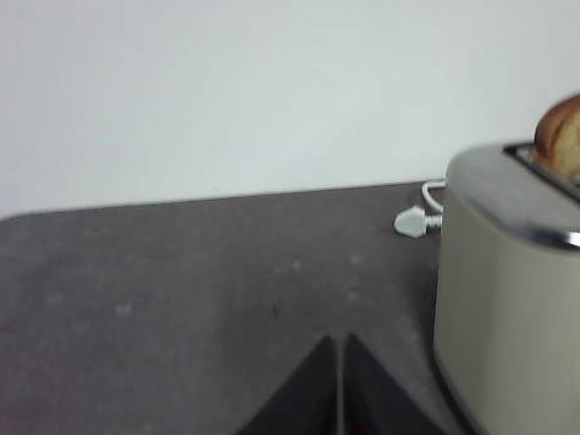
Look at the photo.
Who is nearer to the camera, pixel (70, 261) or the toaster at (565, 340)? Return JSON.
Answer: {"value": "toaster at (565, 340)"}
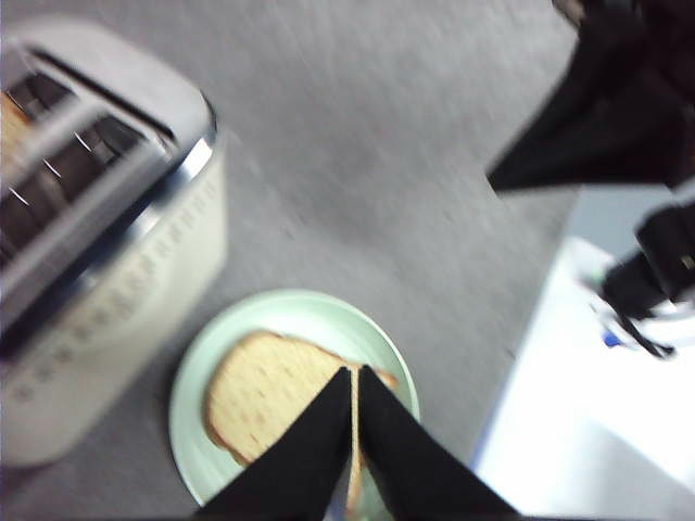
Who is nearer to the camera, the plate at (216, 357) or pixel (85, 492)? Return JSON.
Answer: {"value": "pixel (85, 492)"}
